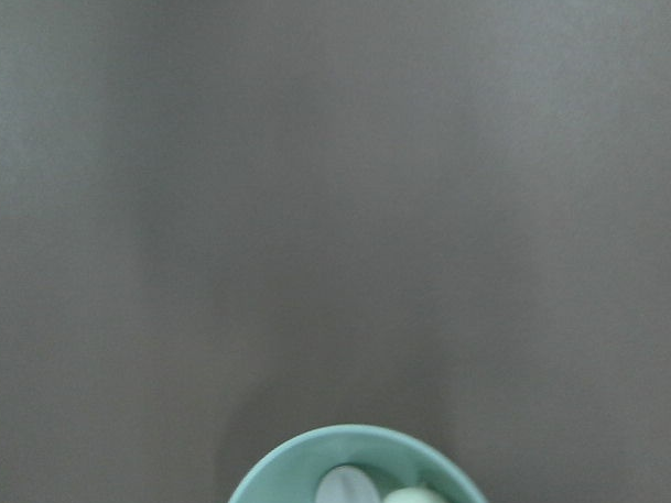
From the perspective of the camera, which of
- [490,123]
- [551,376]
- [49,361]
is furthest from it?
[49,361]

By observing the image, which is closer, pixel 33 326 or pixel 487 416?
pixel 487 416

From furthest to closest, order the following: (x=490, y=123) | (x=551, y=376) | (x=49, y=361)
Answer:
(x=49, y=361) > (x=490, y=123) > (x=551, y=376)

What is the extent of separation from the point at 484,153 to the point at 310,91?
4.47 inches

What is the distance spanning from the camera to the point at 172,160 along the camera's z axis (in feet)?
1.088

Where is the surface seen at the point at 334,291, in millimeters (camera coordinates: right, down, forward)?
(-1, 23, 295)

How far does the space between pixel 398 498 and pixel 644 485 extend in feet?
0.405

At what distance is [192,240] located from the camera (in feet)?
1.047

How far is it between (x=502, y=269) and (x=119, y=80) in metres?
0.281

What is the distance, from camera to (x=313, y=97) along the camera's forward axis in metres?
0.318

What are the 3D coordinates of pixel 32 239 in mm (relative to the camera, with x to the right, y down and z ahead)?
(-204, -8, 344)

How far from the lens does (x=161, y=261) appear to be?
0.321 meters

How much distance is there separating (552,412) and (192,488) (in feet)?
0.669

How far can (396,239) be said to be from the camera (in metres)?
0.293

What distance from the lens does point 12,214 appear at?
351 mm

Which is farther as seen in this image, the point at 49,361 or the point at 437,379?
the point at 49,361

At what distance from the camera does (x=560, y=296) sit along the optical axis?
10.62 inches

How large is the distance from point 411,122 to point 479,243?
0.271ft

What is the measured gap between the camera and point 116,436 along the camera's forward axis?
308mm

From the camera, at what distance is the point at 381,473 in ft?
0.843

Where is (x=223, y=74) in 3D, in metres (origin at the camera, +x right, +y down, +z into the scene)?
(-0.074, -0.116, 0.334)

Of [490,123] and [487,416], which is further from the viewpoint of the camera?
[490,123]

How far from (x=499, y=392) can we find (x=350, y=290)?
0.318ft
